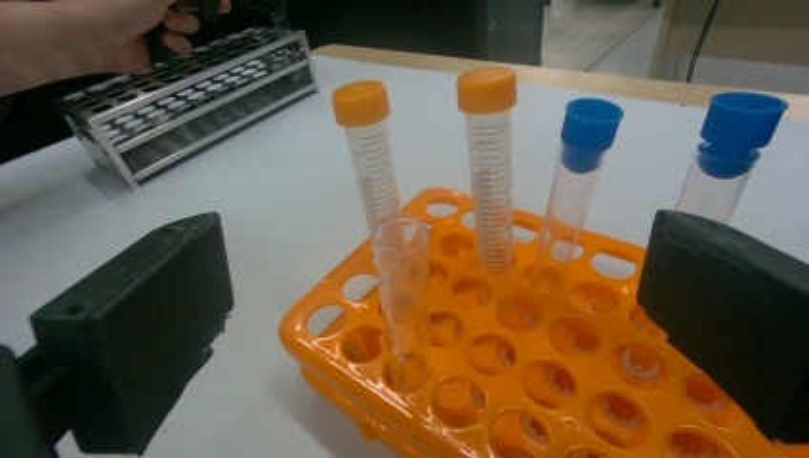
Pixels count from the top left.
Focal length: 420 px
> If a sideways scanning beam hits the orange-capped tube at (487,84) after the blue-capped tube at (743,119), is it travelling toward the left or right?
left
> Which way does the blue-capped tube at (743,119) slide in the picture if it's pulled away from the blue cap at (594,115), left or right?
right
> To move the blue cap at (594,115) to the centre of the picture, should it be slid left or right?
left
